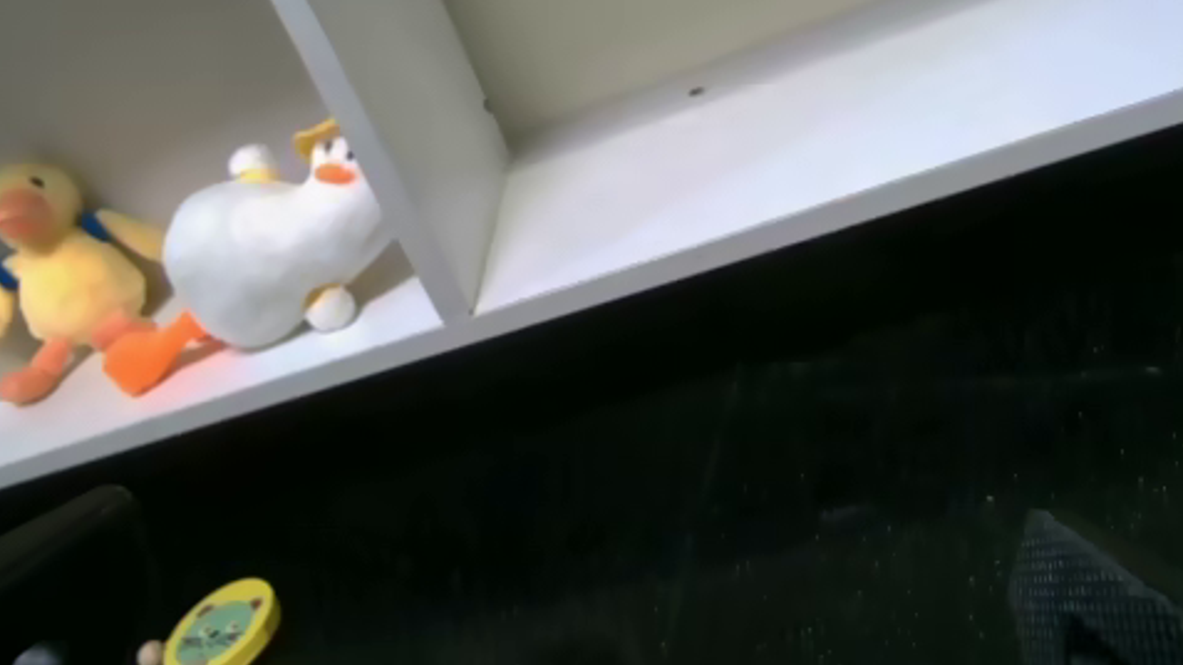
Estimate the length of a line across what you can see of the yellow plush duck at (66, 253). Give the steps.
True span ≈ 11.0 cm
Opposite edges: (62, 372), (70, 176)
Span in pixels = √((70 − 62)² + (372 − 176)²) = 196 px
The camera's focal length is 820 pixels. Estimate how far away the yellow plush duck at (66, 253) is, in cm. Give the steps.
Depth = focal length × true span / span in pixels = 820 × 11.0 / 196 = 46.0 cm
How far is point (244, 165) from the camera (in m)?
0.374
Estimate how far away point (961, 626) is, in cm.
23.8
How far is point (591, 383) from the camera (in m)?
0.402
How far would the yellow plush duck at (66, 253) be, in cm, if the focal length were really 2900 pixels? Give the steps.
Depth = focal length × true span / span in pixels = 2900 × 11.0 / 196 = 162.8 cm
